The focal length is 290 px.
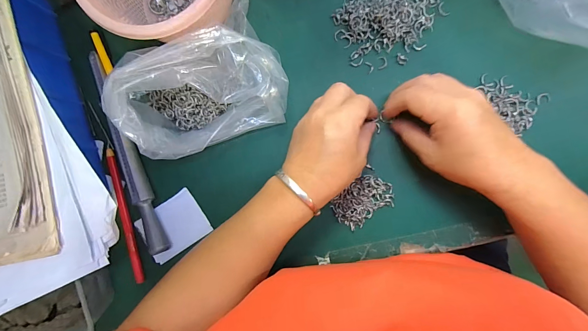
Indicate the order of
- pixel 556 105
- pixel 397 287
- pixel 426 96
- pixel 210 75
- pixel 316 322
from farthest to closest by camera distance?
pixel 556 105 → pixel 210 75 → pixel 426 96 → pixel 397 287 → pixel 316 322

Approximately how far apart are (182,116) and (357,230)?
22.8cm

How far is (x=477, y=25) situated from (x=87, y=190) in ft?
1.33

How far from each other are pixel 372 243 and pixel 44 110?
33.1cm

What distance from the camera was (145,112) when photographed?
30.6 centimetres

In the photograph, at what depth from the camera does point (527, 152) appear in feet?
0.75

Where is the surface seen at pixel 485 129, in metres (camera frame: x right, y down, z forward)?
(0.146, -0.027, 0.222)

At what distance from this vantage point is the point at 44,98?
0.817ft

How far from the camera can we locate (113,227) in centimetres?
24.9

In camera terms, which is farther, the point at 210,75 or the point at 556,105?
the point at 556,105

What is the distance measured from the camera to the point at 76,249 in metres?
0.24

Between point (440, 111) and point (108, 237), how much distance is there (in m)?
0.29

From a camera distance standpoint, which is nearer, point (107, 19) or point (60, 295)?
point (107, 19)

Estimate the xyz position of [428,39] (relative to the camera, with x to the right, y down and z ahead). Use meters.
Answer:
(0.141, -0.132, 0.303)

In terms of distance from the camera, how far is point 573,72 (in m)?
0.29

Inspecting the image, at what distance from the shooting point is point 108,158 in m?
0.33

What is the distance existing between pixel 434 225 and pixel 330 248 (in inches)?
4.43

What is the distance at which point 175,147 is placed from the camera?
292mm

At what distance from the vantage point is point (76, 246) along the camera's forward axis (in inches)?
9.37

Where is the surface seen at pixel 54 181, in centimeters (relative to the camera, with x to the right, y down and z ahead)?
(-20.5, 1.4, 24.7)

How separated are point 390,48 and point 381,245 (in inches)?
8.25

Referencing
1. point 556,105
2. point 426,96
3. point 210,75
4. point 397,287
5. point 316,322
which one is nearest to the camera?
point 316,322

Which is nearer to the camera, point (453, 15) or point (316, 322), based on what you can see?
point (316, 322)
